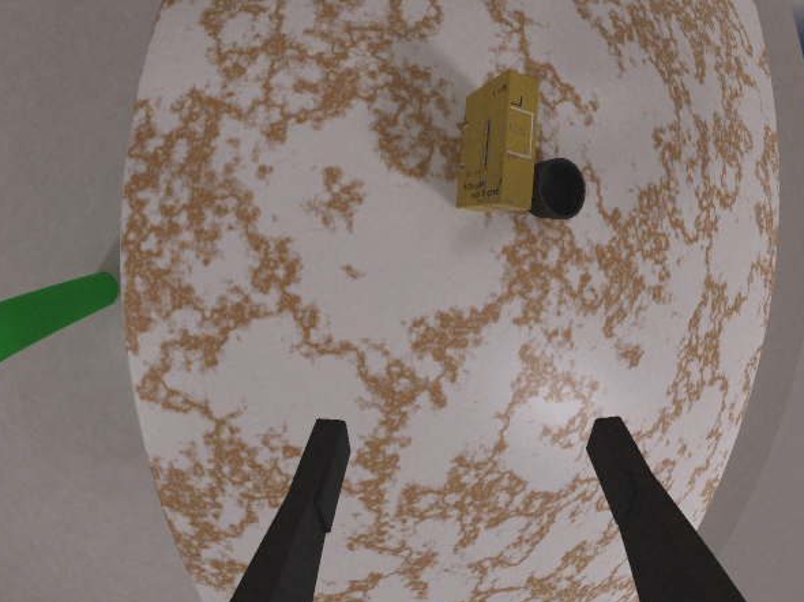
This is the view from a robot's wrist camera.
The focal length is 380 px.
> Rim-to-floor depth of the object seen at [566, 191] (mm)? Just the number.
15
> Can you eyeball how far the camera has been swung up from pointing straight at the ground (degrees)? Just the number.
19
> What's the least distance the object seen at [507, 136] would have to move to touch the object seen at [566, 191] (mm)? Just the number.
20
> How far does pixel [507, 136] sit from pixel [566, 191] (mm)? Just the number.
78
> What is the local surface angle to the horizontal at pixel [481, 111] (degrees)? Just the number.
90
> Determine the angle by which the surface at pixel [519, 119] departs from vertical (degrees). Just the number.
90
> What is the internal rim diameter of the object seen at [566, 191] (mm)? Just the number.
30
